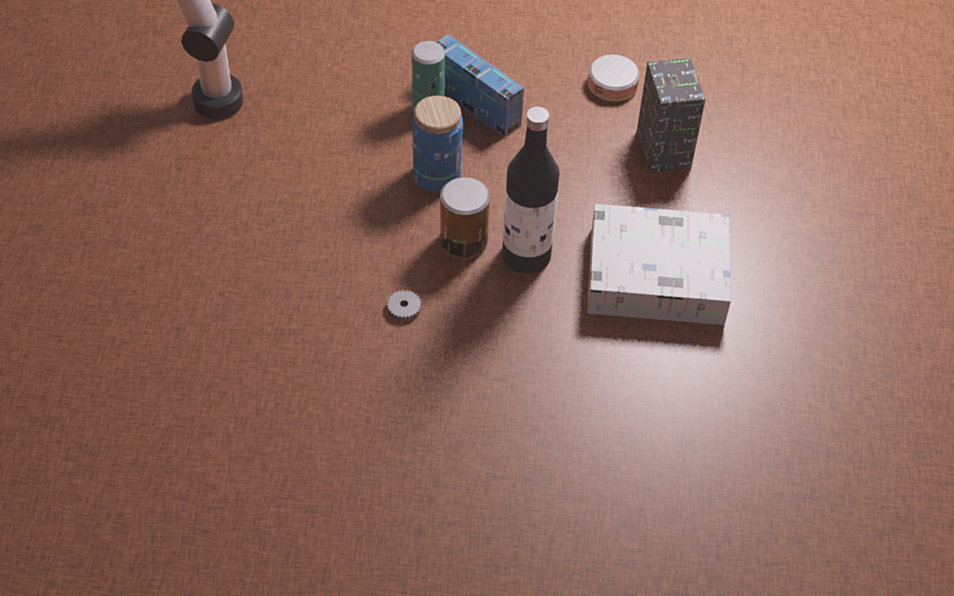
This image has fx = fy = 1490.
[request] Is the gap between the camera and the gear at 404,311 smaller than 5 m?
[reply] Yep
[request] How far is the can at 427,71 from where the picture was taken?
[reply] ~2.37 m
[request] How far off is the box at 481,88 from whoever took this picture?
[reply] ~2.41 m
